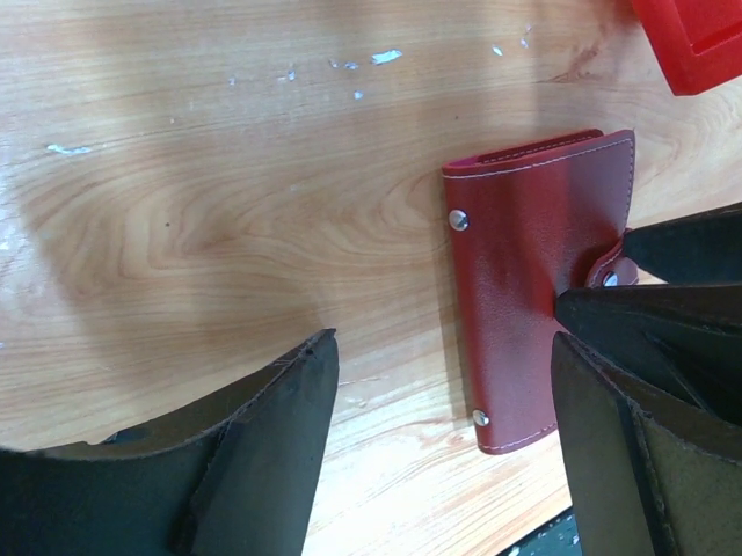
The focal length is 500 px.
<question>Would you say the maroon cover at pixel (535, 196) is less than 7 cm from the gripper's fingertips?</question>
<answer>yep</answer>
